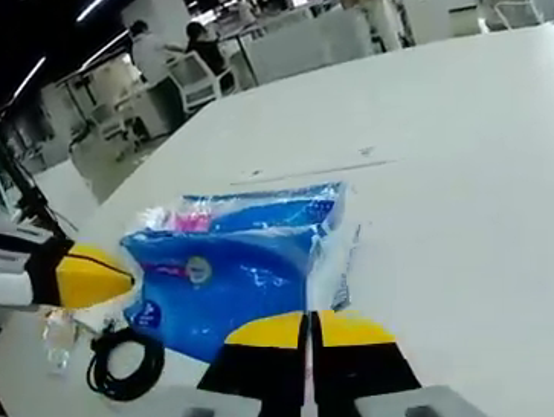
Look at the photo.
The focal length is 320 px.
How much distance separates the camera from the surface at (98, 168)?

Roughly 4386 millimeters.

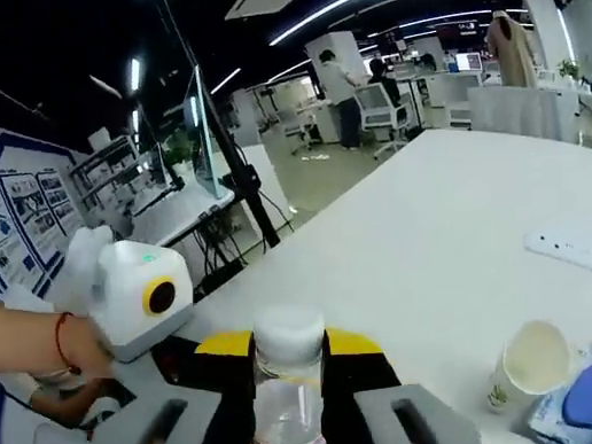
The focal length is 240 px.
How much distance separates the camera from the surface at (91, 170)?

Roughly 3356 millimeters.

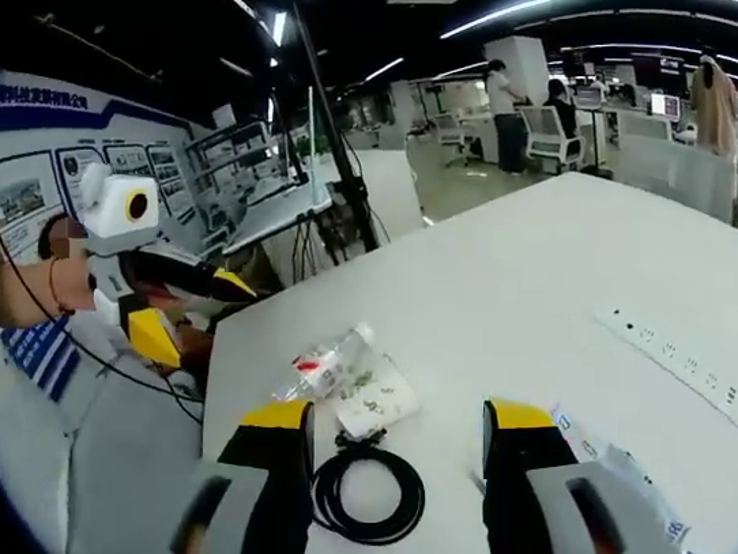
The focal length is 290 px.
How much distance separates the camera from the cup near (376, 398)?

Roughly 265 millimeters.

